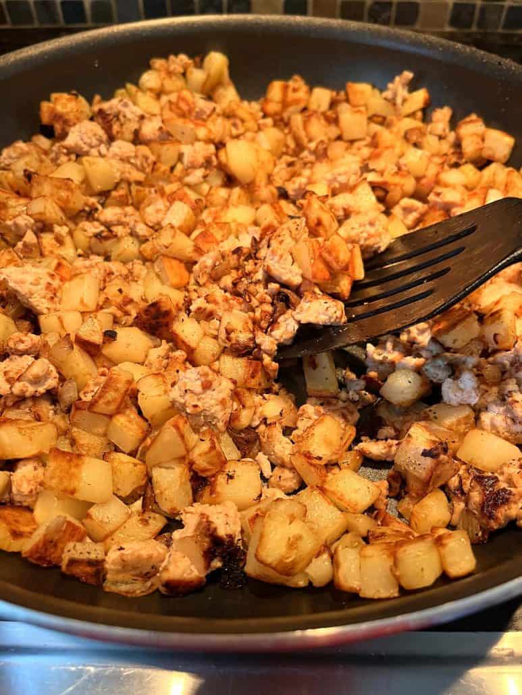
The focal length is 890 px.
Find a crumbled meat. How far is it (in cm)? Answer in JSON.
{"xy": [204, 397], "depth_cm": 27.0}
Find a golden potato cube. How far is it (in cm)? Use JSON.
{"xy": [233, 485], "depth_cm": 26.4}
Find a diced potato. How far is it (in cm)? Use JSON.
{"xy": [286, 541], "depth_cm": 24.4}
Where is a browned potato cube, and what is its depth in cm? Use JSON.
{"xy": [53, 540], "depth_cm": 24.5}
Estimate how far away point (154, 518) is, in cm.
26.2
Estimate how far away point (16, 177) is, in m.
0.33
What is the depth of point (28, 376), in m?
0.27
